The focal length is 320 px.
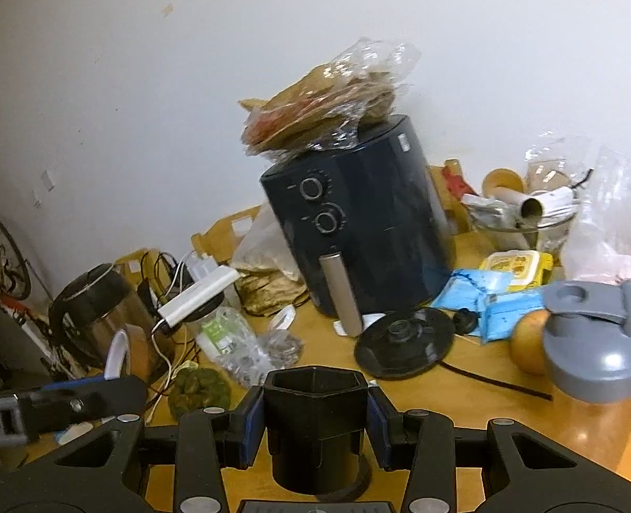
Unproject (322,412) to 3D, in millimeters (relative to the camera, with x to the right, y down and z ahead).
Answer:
(3, 55, 106)

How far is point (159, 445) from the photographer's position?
2.90 inches

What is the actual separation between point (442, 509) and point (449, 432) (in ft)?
0.111

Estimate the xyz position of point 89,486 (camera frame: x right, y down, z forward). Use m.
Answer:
(-0.047, 0.046, 0.043)

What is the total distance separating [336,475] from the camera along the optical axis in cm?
10.8

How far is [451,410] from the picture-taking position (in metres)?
0.260

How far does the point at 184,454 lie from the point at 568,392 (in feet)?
0.674

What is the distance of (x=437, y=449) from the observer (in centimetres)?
6.8

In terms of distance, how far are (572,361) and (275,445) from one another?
169 mm

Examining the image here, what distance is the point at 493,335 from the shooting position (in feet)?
0.959

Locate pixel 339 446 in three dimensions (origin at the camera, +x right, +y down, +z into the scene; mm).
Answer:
(9, 72, 109)

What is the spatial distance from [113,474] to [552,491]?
3.75 inches

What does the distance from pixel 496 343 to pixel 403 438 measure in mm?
264

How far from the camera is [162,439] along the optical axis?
0.075 m

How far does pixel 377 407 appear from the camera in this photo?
0.106m

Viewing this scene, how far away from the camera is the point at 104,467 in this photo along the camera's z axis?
5.0cm

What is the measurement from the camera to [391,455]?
8.2cm

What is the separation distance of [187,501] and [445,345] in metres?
0.311
